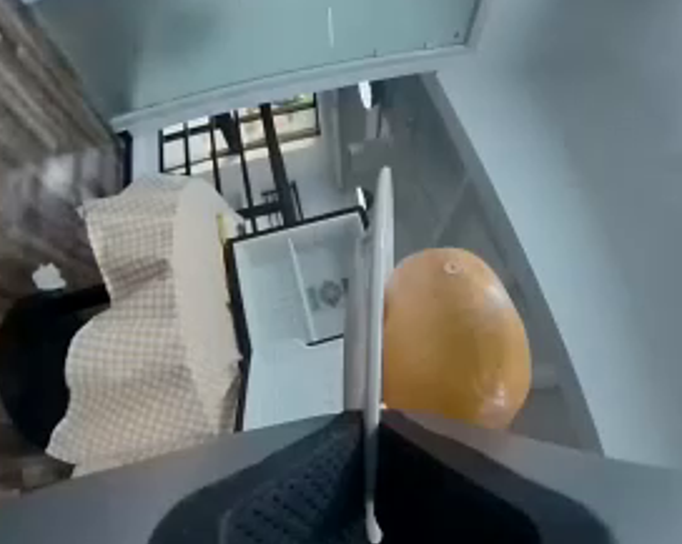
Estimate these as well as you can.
What's the additional depth of the spot at x=547, y=189 compared with the spot at x=347, y=239? Round it. Say it as you would aloud. Sixty-seven centimetres.
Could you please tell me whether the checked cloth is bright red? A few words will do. No, it is pale beige.
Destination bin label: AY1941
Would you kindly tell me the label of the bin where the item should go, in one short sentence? The item should go in the bin labelled AY1941.
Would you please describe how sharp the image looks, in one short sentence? The image looks rather soft and slightly blurry, with little fine detail.
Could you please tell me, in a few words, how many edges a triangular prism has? Nine edges.
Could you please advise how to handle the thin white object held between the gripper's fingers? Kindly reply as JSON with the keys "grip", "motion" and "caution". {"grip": "firm but gentle, on the rim", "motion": "slow and level", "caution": "avoid tilting it or knocking it against hard surfaces"}
At what distance from the camera does the food at x=452, y=337 appear? Round it. Say it as you would aloud. Twelve centimetres.
